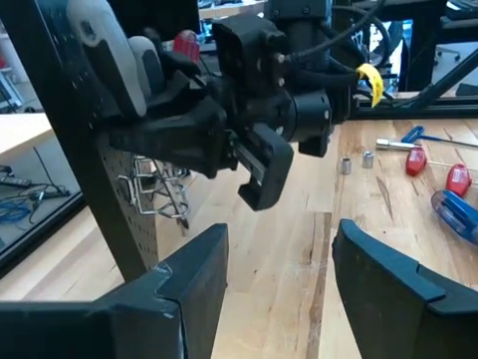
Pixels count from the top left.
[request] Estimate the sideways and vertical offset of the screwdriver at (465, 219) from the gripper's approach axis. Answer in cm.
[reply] To center the screwdriver at (465, 219) on the tool axis, the gripper moves 20.7cm right and 9.3cm down.
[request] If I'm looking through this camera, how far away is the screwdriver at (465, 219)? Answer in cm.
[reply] Looking through the camera, the screwdriver at (465, 219) is about 33.0cm away.
